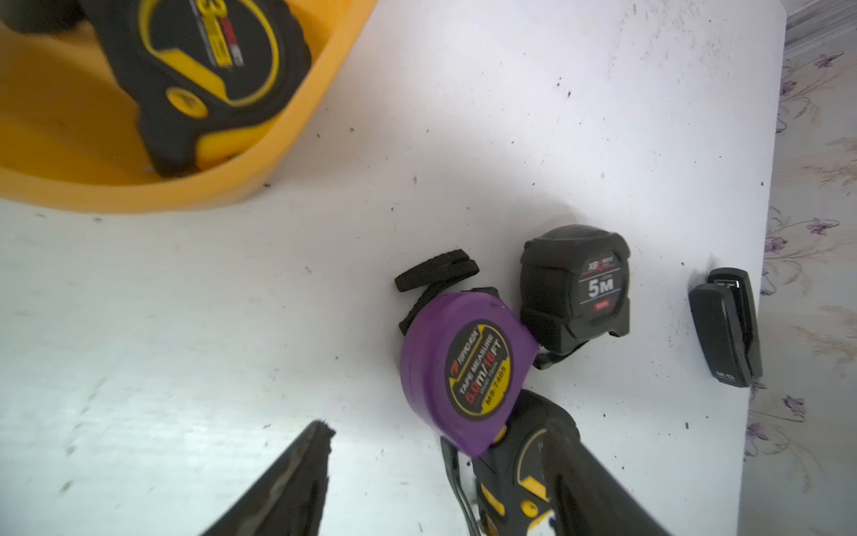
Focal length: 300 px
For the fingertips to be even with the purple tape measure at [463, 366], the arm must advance 0.046m.
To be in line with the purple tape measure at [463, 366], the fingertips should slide 0.015m to the right.
